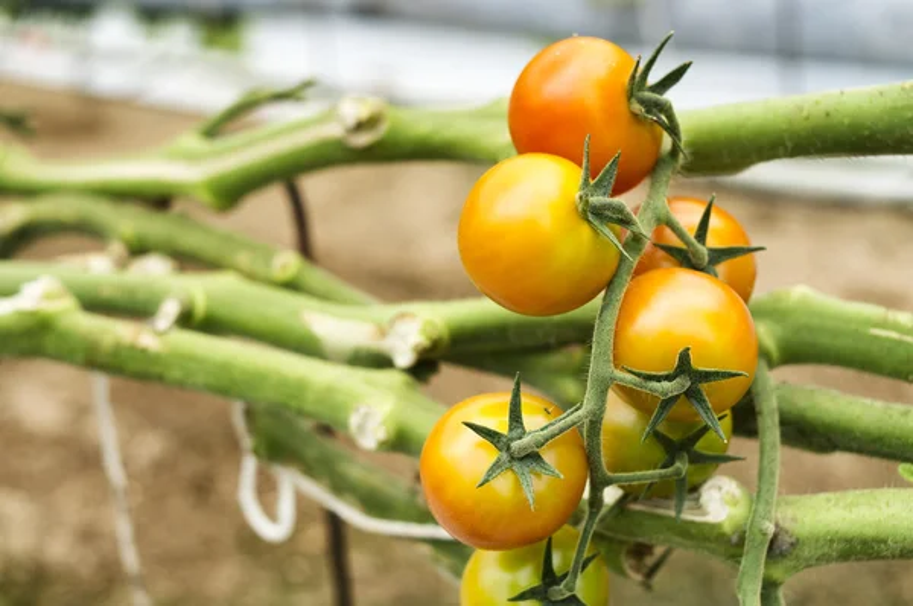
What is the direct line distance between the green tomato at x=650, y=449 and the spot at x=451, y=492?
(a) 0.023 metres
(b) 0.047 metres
(b)

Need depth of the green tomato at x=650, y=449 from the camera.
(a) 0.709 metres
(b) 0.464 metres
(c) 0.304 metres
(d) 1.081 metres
(c)

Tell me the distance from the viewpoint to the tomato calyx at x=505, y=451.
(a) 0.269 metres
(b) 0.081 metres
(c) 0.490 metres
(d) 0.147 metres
(a)

